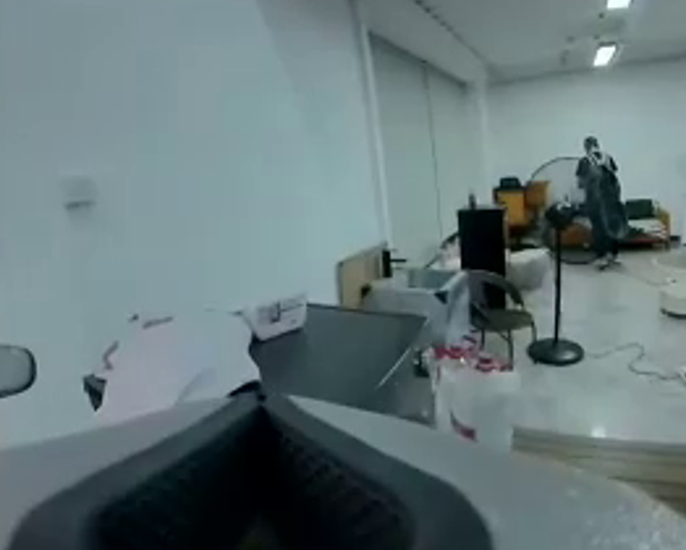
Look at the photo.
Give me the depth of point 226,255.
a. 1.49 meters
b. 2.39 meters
a
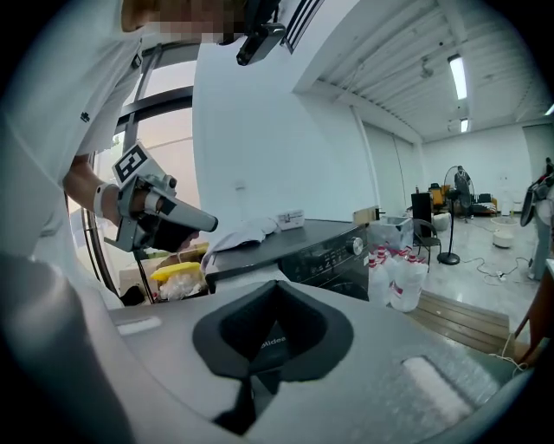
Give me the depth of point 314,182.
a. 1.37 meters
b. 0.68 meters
a
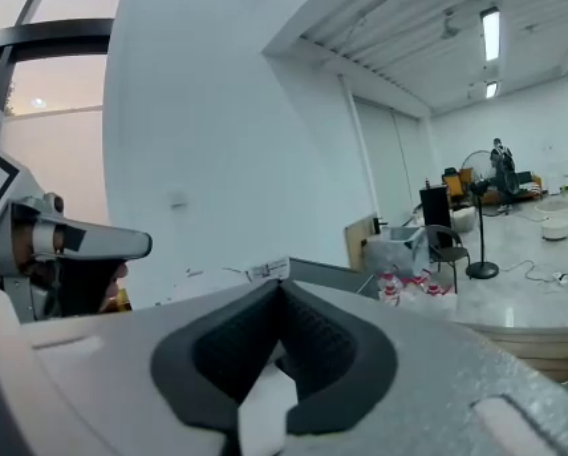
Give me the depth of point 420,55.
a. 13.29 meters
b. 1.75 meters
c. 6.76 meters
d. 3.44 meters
b
